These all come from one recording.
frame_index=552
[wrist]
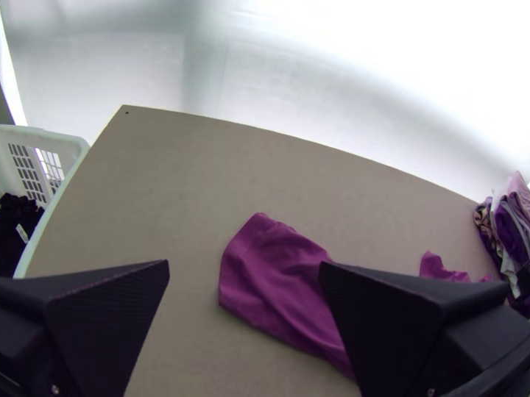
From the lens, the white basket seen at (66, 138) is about 35.4 cm away.
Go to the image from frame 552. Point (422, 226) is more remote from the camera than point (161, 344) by 21.8 cm.
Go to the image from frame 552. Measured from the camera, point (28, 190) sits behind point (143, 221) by 14.9 cm.
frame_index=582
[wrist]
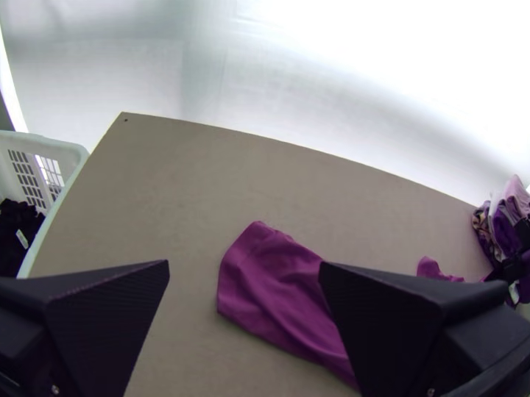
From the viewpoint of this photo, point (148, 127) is 42.6 cm away.
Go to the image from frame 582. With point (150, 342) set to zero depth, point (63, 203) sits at 6.3 cm.
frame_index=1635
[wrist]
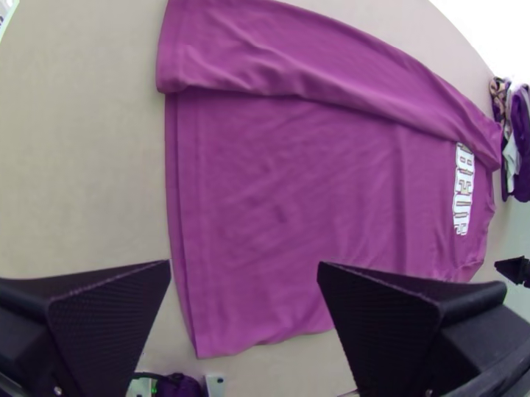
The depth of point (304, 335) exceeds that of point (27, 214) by 11.6 cm.
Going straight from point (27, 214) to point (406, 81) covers 47.3 cm.
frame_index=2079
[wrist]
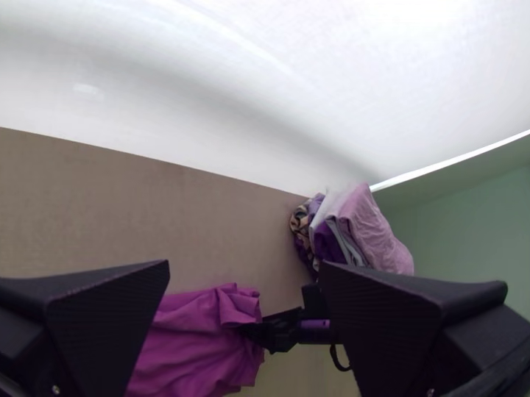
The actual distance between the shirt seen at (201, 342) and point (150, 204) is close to 22.6 cm.
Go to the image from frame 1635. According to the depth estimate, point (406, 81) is 28.4 cm from the camera.
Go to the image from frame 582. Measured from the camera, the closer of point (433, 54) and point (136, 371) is point (136, 371).
